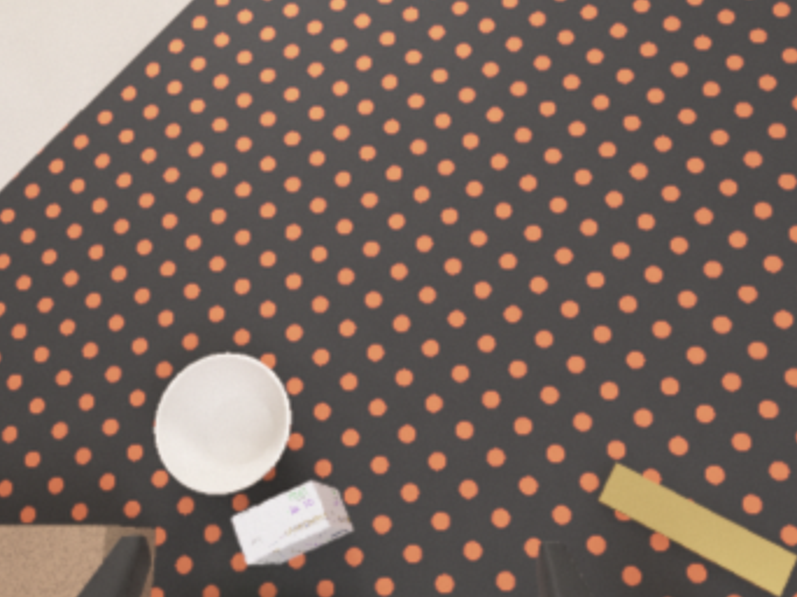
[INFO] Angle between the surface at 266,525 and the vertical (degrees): 90
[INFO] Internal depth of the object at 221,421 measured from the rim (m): 0.035
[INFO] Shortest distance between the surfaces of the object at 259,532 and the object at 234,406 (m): 0.018
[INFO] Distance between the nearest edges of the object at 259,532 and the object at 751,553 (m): 0.154
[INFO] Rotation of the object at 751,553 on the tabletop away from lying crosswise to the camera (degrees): 29
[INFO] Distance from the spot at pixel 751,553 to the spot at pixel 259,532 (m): 0.286
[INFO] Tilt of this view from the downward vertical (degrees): 19
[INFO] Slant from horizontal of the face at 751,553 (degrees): 0
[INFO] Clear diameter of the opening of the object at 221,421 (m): 0.084
